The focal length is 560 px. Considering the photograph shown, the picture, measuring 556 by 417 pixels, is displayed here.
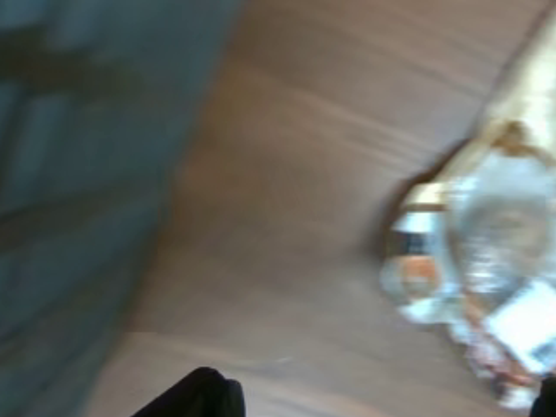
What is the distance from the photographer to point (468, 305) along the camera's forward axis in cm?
29.4

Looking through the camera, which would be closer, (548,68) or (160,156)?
(548,68)

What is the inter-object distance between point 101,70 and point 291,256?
0.14 metres

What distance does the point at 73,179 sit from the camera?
32.9 cm

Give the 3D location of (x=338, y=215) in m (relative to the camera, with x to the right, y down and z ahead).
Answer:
(0.037, 0.004, 0.334)

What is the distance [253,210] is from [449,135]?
0.12 metres

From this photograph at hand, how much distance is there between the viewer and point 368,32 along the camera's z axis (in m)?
0.32

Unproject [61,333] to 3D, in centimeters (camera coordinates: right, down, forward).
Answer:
(-12.0, 7.1, 34.7)

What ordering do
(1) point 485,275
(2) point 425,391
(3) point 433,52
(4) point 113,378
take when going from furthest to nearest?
(4) point 113,378 → (2) point 425,391 → (3) point 433,52 → (1) point 485,275

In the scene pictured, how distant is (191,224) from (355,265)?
10.0 centimetres

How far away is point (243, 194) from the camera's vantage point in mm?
340

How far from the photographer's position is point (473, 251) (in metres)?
0.29

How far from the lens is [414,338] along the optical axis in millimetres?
336

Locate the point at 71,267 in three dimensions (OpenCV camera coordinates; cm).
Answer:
(-11.2, 3.3, 34.0)

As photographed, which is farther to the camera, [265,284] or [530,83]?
[265,284]

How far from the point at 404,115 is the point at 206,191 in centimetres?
12.4

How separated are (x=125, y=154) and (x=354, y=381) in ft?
0.62

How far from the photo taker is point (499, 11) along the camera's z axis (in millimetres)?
310

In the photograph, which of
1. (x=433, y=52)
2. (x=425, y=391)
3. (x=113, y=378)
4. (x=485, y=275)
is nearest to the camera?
(x=485, y=275)

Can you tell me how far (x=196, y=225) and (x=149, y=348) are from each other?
0.263ft

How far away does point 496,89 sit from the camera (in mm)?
315

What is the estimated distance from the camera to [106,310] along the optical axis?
355 millimetres
